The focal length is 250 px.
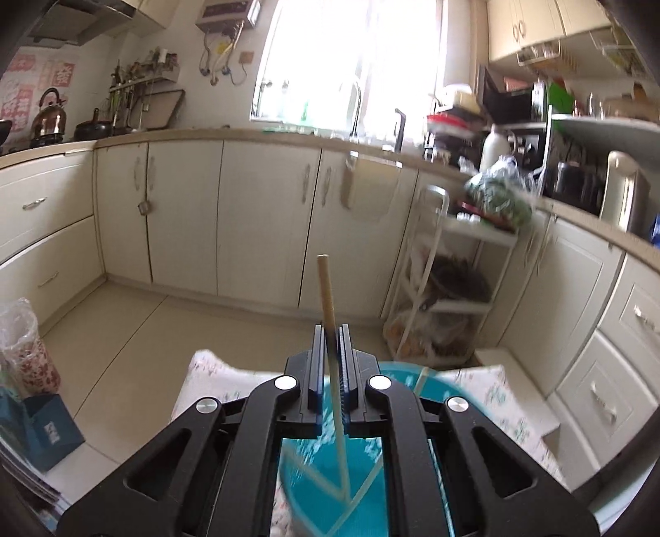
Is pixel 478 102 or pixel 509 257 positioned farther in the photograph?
pixel 478 102

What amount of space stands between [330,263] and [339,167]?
371mm

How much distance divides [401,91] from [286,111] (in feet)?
2.303

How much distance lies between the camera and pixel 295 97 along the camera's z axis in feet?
3.991

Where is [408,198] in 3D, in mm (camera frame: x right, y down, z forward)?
(300, -263, 896)

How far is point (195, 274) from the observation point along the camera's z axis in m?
1.012

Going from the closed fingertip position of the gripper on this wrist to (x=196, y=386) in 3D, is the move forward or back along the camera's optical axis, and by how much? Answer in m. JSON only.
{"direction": "forward", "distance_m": 0.132}

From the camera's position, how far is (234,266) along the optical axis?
100.1 centimetres

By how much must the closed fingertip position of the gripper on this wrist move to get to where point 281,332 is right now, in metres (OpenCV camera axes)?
(-0.197, 0.233, 0.901)

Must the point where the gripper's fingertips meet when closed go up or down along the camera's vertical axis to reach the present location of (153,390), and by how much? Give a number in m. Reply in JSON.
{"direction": "down", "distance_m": 0.360}

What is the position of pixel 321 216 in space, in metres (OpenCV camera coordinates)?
(-0.026, -0.190, 0.923)

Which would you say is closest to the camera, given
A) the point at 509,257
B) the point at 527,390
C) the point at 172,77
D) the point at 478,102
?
the point at 527,390

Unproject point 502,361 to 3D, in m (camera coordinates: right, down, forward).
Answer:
(0.557, 0.296, 0.632)

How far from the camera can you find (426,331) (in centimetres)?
87.3

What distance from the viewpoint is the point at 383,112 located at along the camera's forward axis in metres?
1.272

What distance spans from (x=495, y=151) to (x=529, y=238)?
1.406 ft

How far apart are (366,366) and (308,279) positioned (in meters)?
0.947

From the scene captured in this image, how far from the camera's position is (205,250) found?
0.967 meters

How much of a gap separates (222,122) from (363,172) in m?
1.015

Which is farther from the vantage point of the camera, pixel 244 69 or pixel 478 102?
pixel 244 69

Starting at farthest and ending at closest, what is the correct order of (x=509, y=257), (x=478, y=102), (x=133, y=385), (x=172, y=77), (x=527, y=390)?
1. (x=172, y=77)
2. (x=478, y=102)
3. (x=509, y=257)
4. (x=133, y=385)
5. (x=527, y=390)

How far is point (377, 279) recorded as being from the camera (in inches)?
40.65

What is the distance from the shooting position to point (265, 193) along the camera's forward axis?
2.896ft

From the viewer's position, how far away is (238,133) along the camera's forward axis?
2.576 ft

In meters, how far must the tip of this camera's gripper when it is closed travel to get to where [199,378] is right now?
0.245

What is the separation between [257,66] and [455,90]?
110.3cm

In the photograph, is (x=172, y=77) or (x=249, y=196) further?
(x=172, y=77)
